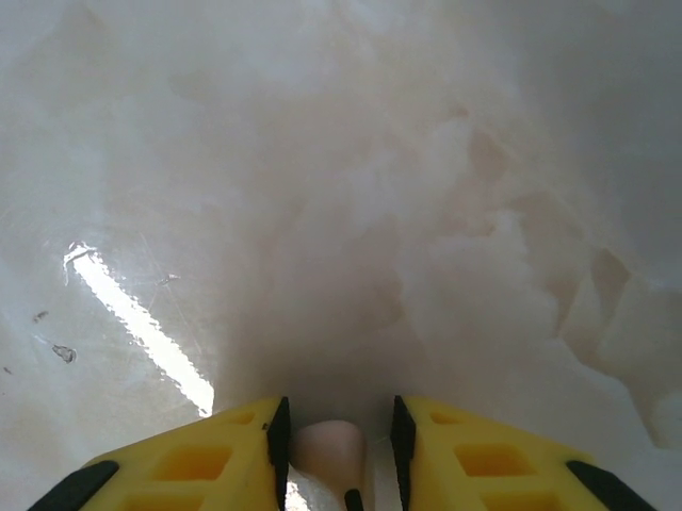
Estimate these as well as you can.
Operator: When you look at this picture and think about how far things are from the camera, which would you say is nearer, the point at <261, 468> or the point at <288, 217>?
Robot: The point at <261, 468> is closest.
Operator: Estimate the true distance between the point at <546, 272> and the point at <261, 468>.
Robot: Just about 68mm.
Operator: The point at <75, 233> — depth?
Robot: Somewhere near 90mm.
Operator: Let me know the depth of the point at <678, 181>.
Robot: About 86mm.
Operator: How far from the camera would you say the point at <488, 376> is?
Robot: The point at <488, 376> sits about 91mm away.
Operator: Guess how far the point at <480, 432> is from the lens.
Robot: Approximately 72mm.
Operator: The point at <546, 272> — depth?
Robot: Maybe 89mm.
